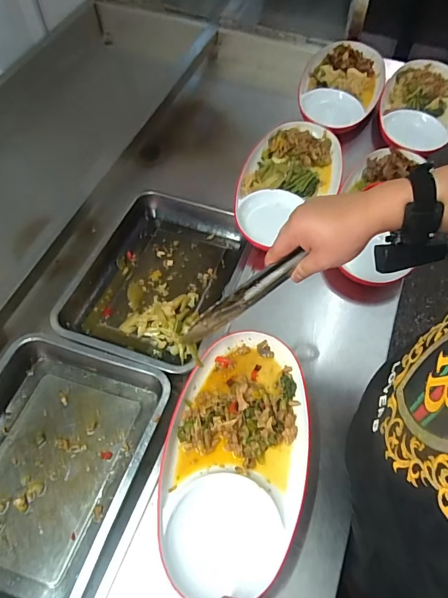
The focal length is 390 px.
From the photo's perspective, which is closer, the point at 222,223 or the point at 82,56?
the point at 222,223

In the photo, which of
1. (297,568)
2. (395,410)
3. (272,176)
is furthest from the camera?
(272,176)

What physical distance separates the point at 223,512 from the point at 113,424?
22.7 cm

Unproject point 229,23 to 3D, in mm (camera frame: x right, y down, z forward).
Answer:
(25, -713, 1187)

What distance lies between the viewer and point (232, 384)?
55.0 cm

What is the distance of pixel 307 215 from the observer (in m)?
0.436

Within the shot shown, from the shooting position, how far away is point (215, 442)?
501mm

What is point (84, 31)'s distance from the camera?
1.219 metres

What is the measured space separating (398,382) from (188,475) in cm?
29.1

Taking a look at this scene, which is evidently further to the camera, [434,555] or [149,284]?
[149,284]

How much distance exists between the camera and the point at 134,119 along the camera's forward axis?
1259 millimetres

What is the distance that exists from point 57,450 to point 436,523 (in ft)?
1.662

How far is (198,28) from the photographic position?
3.862 ft

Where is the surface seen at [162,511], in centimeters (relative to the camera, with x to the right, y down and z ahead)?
(-7.3, 26.5, 45.0)

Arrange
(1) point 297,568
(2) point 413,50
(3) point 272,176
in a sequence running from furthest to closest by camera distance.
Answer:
(2) point 413,50
(3) point 272,176
(1) point 297,568

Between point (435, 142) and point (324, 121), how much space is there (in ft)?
0.783

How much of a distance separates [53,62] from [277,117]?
58.0cm

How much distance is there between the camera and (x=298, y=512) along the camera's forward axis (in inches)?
17.49

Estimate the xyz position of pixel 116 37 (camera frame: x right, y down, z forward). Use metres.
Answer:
(-0.287, -0.692, 1.232)

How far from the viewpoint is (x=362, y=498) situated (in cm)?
38.0

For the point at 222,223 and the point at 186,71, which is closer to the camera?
the point at 222,223

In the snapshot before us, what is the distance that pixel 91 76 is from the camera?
1186mm

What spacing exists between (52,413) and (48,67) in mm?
912
